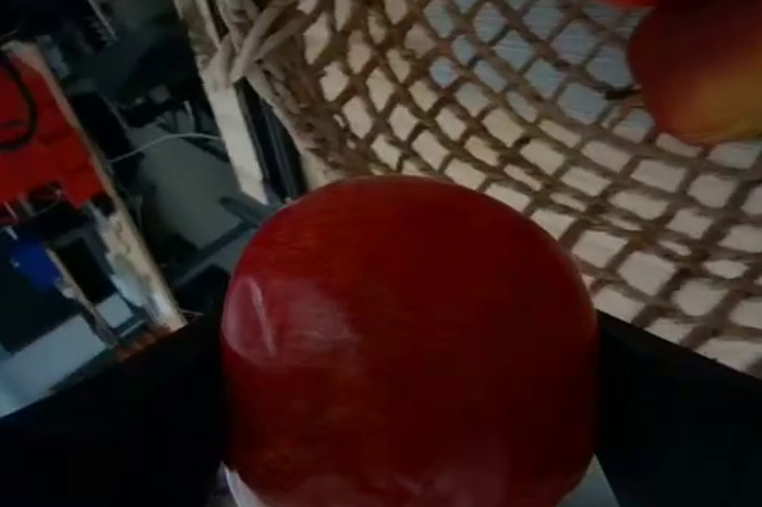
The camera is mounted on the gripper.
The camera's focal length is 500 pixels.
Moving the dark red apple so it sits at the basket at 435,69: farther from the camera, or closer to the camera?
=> Farther.
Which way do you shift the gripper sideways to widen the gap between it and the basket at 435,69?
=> Left.
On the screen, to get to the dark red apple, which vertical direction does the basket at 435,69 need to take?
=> Down.
